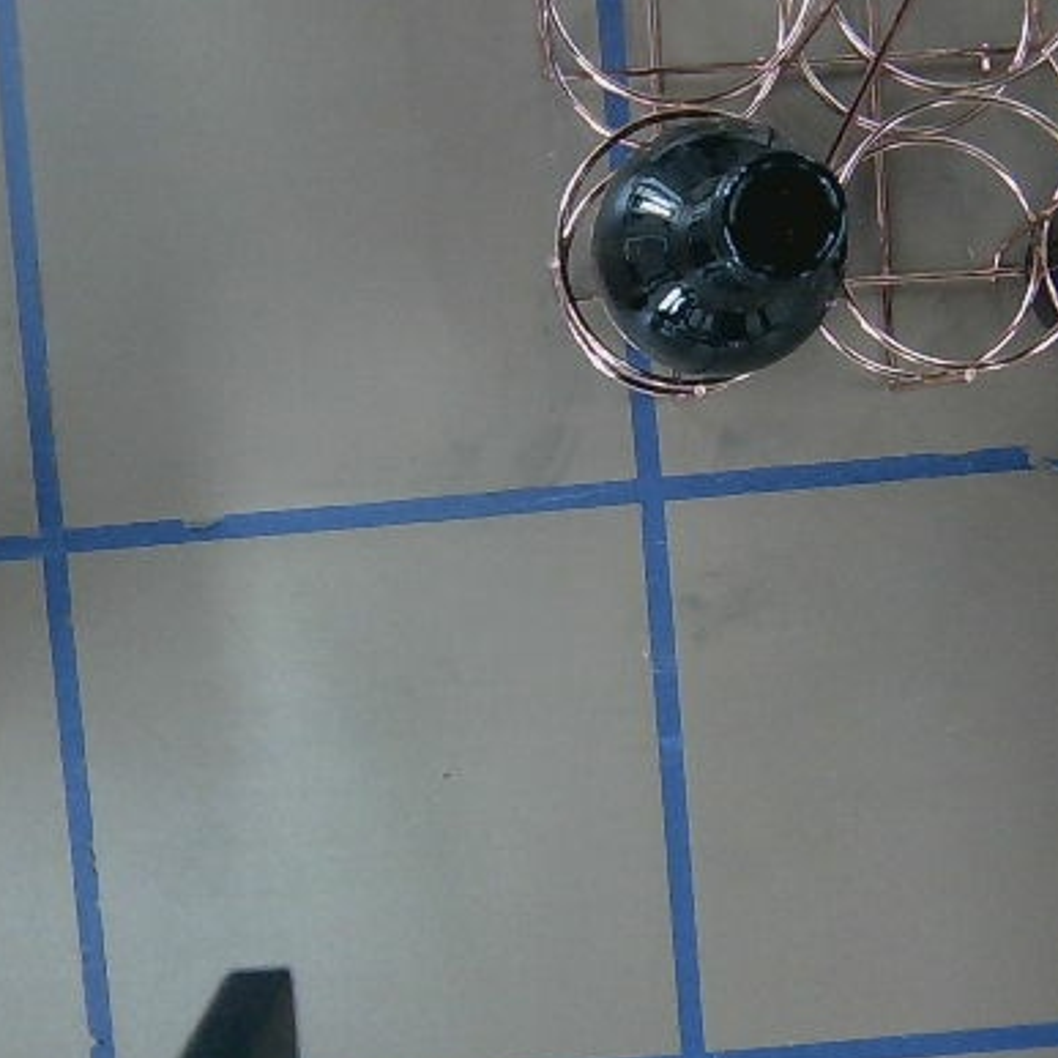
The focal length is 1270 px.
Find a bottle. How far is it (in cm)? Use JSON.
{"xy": [723, 222], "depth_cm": 26.0}
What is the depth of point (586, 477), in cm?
51.8
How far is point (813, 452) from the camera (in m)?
0.517
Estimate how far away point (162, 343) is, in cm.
51.6
